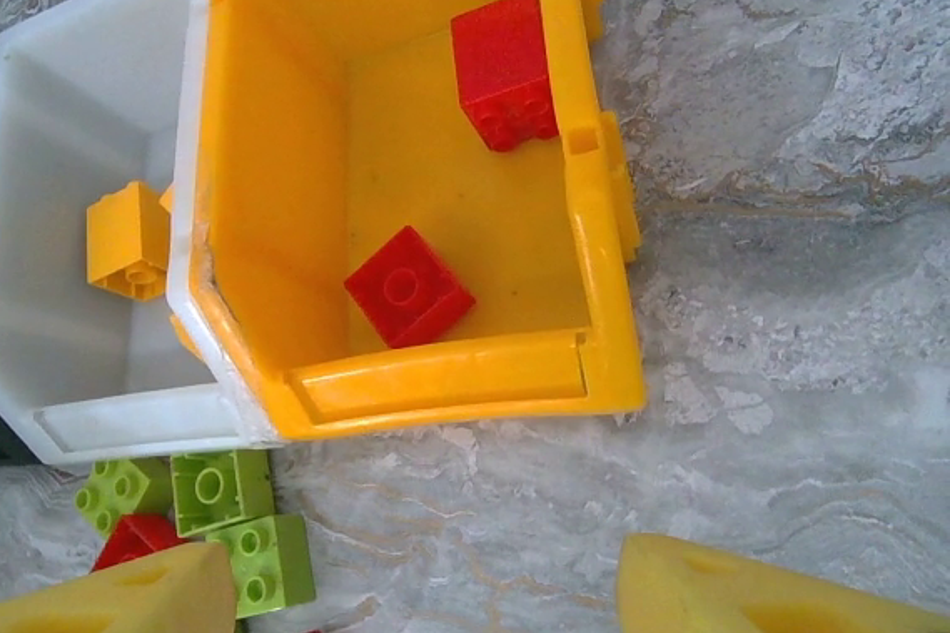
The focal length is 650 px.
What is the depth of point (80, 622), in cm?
7.1
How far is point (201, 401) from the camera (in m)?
0.228
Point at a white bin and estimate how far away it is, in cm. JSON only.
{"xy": [90, 109], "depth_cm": 30.4}
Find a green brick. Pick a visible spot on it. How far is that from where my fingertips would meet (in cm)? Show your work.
Where the fingertips would meet: pixel (425, 570), depth ≈ 9.3 cm
Green brick: pixel (221, 488), depth ≈ 25.1 cm
Forward = object depth - fingertip depth = 25.1 - 9.3 = 15.8 cm
Right of the fingertips ≈ -7.7 cm
Down from the fingertips ≈ 2.8 cm
Straight-line distance = √(forward² + right² + down²) = √(15.8² + (-7.7)² + 2.8²) = 17.8 cm
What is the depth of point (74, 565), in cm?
29.2
